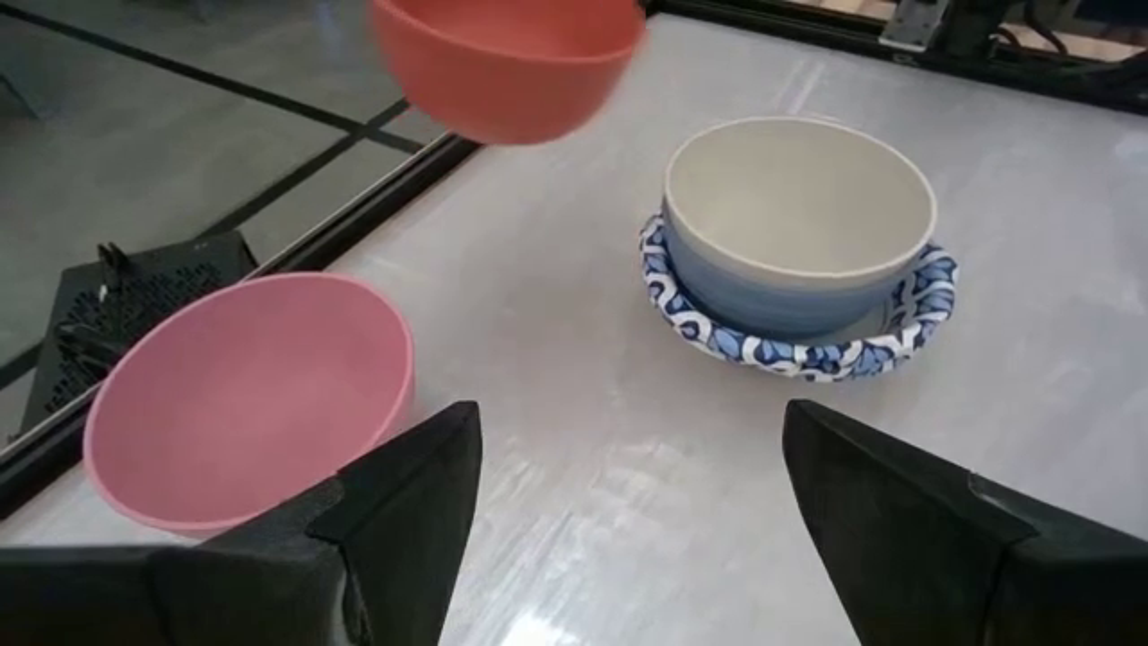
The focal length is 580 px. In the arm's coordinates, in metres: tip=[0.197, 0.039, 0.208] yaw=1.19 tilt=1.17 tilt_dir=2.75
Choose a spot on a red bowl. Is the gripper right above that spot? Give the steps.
Red bowl: at (508, 65)
Where the gripper would land: below the picture
Gap right in the picture: about -0.044 m
Gap up in the picture: about 0.206 m
Picture right, in the arm's axes = (cos(yaw), sin(yaw)) = (cos(1.19), sin(1.19)) = (0.372, 0.928)
Picture up, in the arm's axes = (-sin(yaw), cos(yaw)) = (-0.928, 0.372)
Move = gap right * picture right + gap up * picture up = -0.044 * (0.372, 0.928) + 0.206 * (-0.928, 0.372) = (-0.208, 0.036) m
New position = tip + move = (0.197, 0.039) + (-0.208, 0.036) = (-0.011, 0.075) m
Length of the move = sqrt((-0.208)^2 + 0.036^2) = 0.211 m
Lined up (within 0.02 m)? 0.211 >= 0.02, so no
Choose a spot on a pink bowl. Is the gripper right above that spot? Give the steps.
Pink bowl: at (260, 388)
Where the gripper would land: below the picture
Gap right in the picture: about -0.189 m
Gap up in the picture: about 0.152 m
Picture right, in the arm's axes = (cos(yaw), sin(yaw)) = (cos(1.19), sin(1.19)) = (0.372, 0.928)
Picture up, in the arm's axes = (-sin(yaw), cos(yaw)) = (-0.928, 0.372)
Move = gap right * picture right + gap up * picture up = -0.189 * (0.372, 0.928) + 0.152 * (-0.928, 0.372) = (-0.211, -0.119) m
New position = tip + move = (0.197, 0.039) + (-0.211, -0.119) = (-0.014, -0.080) m
Length of the move = sqrt((-0.211)^2 + (-0.119)^2) = 0.242 m
Lined up (within 0.02 m)? 0.242 >= 0.02, so no
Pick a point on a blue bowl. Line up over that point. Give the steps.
Blue bowl: at (922, 296)
Where the gripper would land: below the picture
Gap right in the picture: about 0.190 m
Gap up in the picture: about 0.188 m
Picture right, in the arm's axes = (cos(yaw), sin(yaw)) = (cos(1.19), sin(1.19)) = (0.372, 0.928)
Picture up, in the arm's axes = (-sin(yaw), cos(yaw)) = (-0.928, 0.372)
Move = gap right * picture right + gap up * picture up = 0.190 * (0.372, 0.928) + 0.188 * (-0.928, 0.372) = (-0.104, 0.246) m
New position = tip + move = (0.197, 0.039) + (-0.104, 0.246) = (0.093, 0.285) m
Length of the move = sqrt((-0.104)^2 + 0.246^2) = 0.267 m
Lined up to begin with (within 0.02 m)? 0.267 >= 0.02, so no
